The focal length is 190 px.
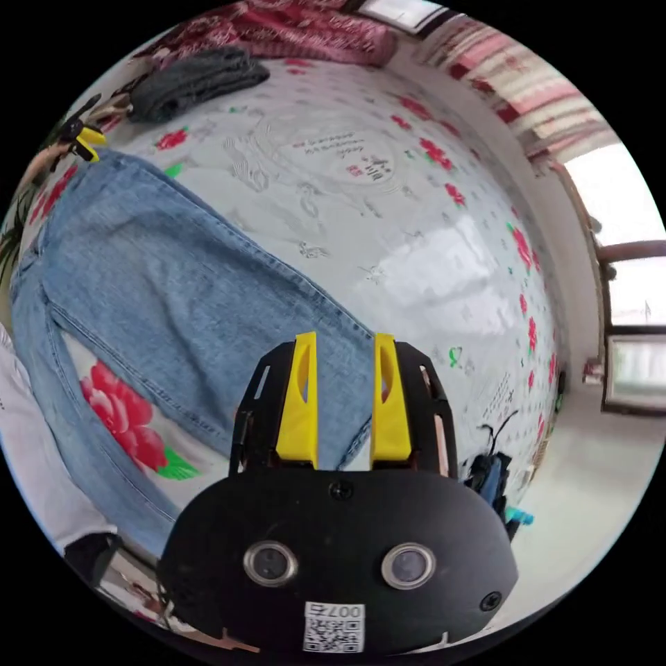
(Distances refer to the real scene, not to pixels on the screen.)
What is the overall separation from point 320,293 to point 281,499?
0.20 metres

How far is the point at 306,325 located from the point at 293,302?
0.03 m

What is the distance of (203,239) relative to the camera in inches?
6.93

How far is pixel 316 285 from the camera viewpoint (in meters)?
0.22

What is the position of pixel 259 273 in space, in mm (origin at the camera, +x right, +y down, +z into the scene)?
(-82, -74, 198)

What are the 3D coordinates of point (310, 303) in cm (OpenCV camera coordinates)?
(-2.7, -4.2, 21.6)

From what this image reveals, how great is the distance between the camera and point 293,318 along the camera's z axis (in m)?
0.21

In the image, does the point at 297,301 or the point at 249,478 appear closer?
the point at 249,478

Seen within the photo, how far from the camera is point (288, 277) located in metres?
0.21

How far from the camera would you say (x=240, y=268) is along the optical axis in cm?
19.2

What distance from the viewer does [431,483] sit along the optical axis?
0.141ft

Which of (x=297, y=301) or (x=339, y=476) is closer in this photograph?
(x=339, y=476)

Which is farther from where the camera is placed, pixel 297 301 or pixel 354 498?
pixel 297 301

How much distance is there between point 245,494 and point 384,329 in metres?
0.23

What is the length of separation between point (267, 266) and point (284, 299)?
0.04 meters

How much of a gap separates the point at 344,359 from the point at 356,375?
0.088ft

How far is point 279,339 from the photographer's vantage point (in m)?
0.21

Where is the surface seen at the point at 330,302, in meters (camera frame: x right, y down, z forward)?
(-0.004, -0.045, 0.223)

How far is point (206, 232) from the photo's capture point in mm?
175

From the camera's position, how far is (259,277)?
198 mm
